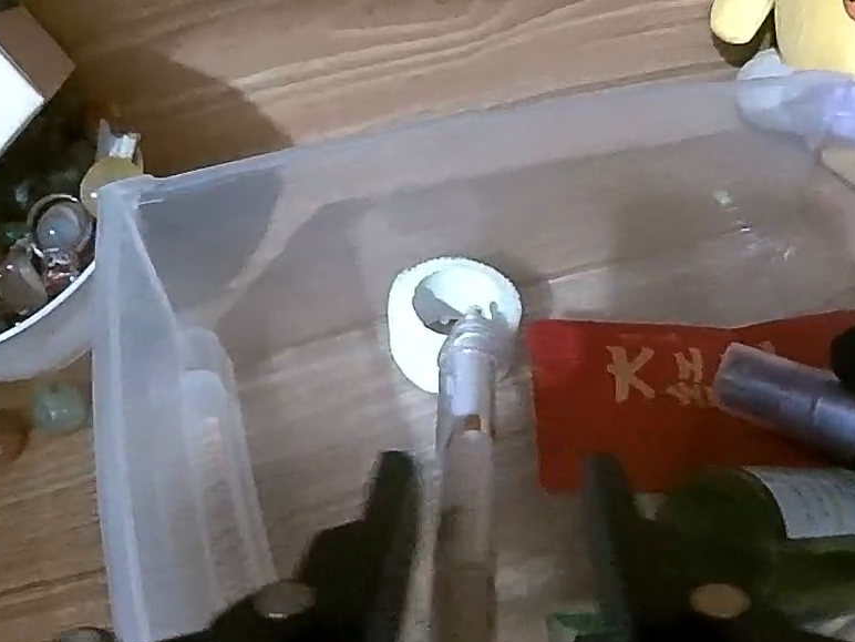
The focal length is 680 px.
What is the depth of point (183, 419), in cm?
16.6
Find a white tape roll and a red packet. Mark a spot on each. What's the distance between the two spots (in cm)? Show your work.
White tape roll: at (439, 291), depth ~ 20.5 cm
Red packet: at (629, 390), depth ~ 18.9 cm
Difference across the image ~ 6.2 cm
Depth difference = 20.5 - 18.9 = 1.6 cm
Straight-line distance = sqrt(difference across the image**2 + depth difference**2) = sqrt(6.2**2 + 1.6**2) = 6.4 cm
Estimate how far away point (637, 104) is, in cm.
19.7
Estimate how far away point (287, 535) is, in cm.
17.8
